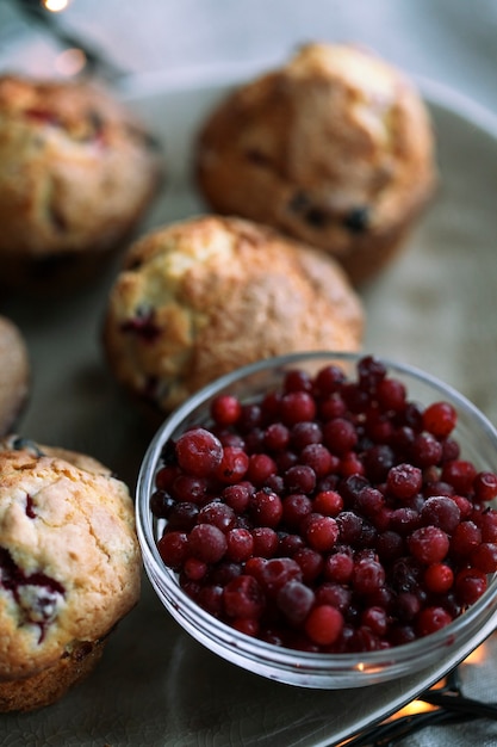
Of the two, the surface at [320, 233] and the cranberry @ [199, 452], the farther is the surface at [320, 233].
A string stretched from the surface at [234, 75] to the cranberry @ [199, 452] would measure 198 mm.
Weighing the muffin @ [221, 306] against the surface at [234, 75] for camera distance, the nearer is the muffin @ [221, 306].
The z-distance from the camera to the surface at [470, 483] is 321 mm.
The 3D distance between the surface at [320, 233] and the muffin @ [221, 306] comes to 55 mm.
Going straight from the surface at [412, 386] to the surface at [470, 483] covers 40 mm.
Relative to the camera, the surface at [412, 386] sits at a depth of 351 mm.
